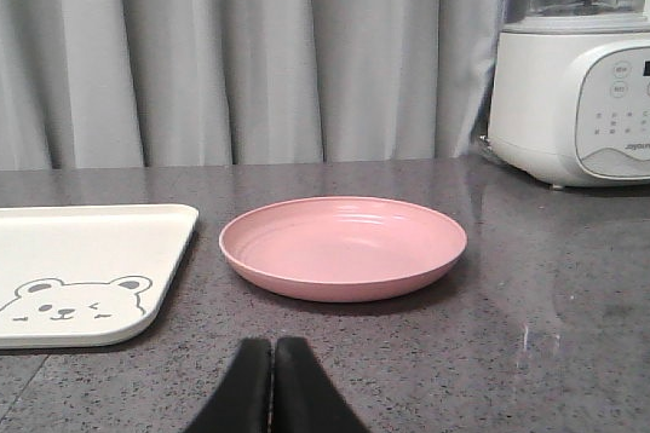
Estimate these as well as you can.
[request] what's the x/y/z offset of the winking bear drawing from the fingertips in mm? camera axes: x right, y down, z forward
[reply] (-165, 24, 318)
